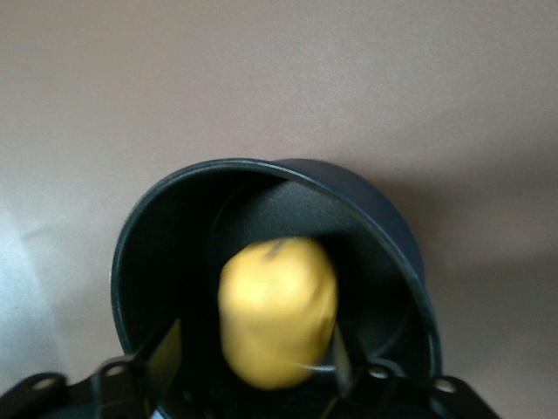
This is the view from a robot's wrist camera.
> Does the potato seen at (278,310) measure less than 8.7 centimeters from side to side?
Yes.
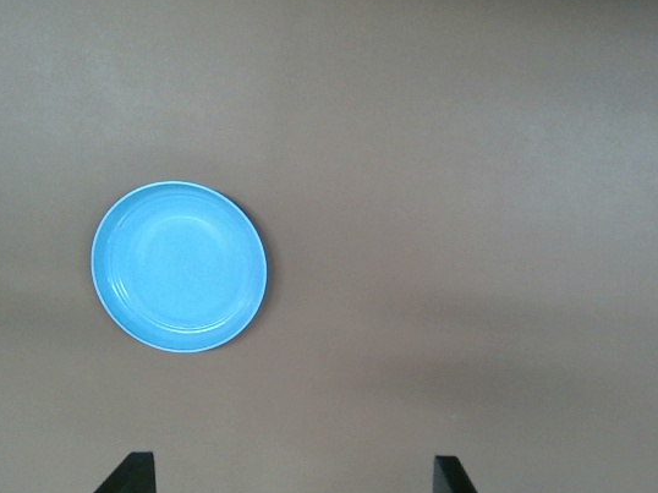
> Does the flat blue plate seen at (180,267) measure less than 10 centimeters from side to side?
No.
